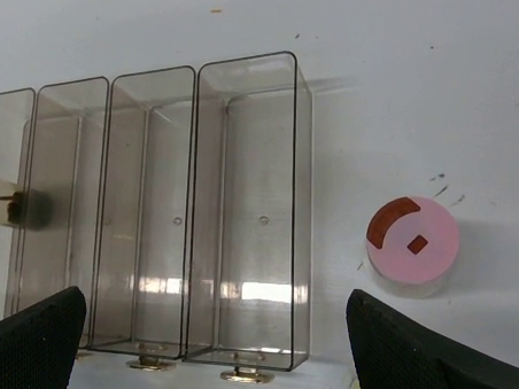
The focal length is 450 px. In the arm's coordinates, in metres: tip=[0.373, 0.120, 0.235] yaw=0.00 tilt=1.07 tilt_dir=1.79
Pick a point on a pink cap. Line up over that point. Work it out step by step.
Pink cap: pixel (411, 232)
Spot straight below the gripper: (328, 306)
Error right in the picture ≈ 0.063 m
Error up in the picture ≈ 0.038 m
Picture right, in the arm's axes = (cos(yaw), sin(yaw)) = (cos(0.00), sin(0.00)) = (1.000, 0.000)
Picture up, in the arm's axes = (-sin(yaw), cos(yaw)) = (0.000, 1.000)
Move = error right × picture right + error up × picture up = 0.063 × (1.000, 0.000) + 0.038 × (0.000, 1.000) = (0.063, 0.038) m
New position = tip + move = (0.373, 0.120) + (0.063, 0.038) = (0.436, 0.158) m
Distance to move = √(0.063² + 0.038²) = 0.074 m
Lined up before moving (within 0.02 m)? 0.074 ≥ 0.02, so no
